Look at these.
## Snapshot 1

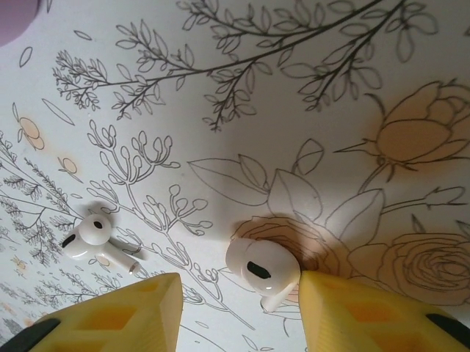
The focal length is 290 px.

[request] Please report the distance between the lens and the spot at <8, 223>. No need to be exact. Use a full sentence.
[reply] The distance from the camera to the spot at <8, 223> is 165 mm.
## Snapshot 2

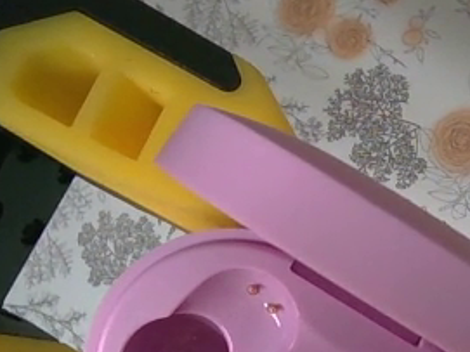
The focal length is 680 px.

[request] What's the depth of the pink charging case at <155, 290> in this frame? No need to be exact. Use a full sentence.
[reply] The pink charging case at <155, 290> has a depth from the camera of 94 mm.
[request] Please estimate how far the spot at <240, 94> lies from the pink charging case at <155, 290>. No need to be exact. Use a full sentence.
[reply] The actual distance between the spot at <240, 94> and the pink charging case at <155, 290> is close to 32 mm.
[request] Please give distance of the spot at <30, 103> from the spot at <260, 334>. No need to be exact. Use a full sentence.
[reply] Going straight from the spot at <30, 103> to the spot at <260, 334> covers 47 mm.
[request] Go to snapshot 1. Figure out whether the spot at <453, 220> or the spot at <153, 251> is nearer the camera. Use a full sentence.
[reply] From the camera's viewpoint, the closer of the spot at <153, 251> and the spot at <453, 220> is the spot at <453, 220>.
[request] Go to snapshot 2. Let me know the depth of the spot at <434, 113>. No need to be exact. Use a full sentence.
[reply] The spot at <434, 113> has a depth from the camera of 399 mm.
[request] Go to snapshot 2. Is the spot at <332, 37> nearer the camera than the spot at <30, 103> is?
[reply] no
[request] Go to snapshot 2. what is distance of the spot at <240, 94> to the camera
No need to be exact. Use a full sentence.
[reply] The camera sees the spot at <240, 94> at a depth of 105 mm.
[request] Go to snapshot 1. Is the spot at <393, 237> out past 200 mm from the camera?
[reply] no
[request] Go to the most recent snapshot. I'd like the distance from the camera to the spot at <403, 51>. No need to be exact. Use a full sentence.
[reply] Relative to the camera, the spot at <403, 51> sits at a depth of 421 mm.
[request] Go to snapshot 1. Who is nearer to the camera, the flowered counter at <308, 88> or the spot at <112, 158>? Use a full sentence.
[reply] Between the flowered counter at <308, 88> and the spot at <112, 158>, the one closer to the camera is the flowered counter at <308, 88>.
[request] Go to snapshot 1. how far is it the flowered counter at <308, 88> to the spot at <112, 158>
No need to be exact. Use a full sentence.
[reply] Between the flowered counter at <308, 88> and the spot at <112, 158>, the distance is 71 mm.
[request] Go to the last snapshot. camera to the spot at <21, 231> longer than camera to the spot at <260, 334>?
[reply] yes
